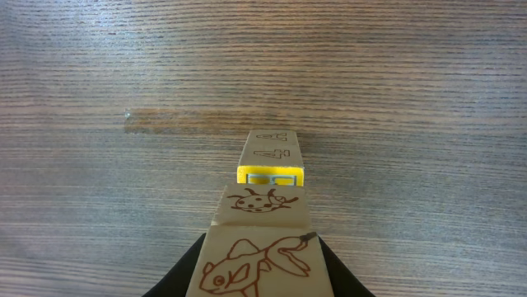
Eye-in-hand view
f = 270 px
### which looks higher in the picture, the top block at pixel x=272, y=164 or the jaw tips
The top block at pixel x=272, y=164 is higher in the picture.

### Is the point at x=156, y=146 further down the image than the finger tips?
No.

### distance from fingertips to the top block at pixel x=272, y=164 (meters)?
0.036 m, roughly.

